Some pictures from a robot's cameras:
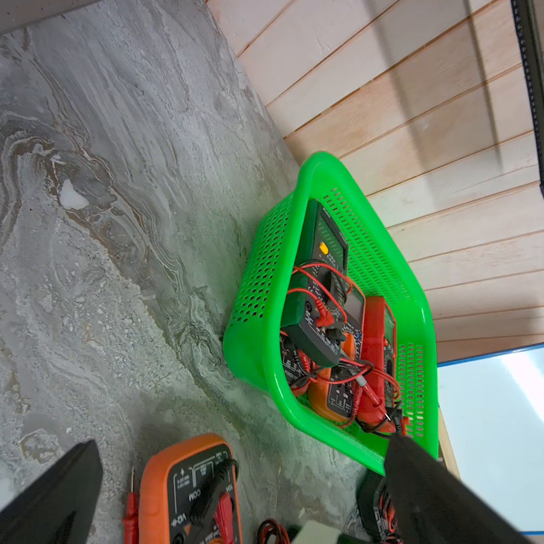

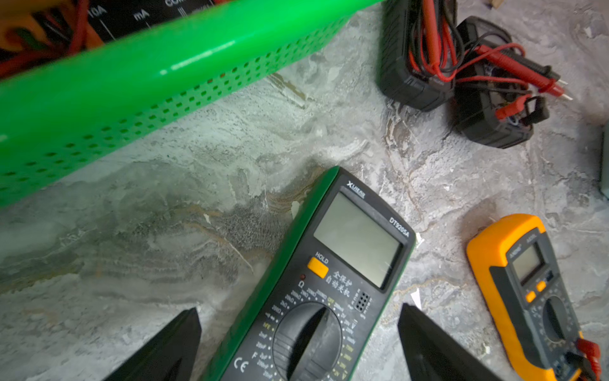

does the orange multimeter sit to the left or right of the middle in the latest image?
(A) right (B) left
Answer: A
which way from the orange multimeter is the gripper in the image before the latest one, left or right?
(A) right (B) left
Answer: A
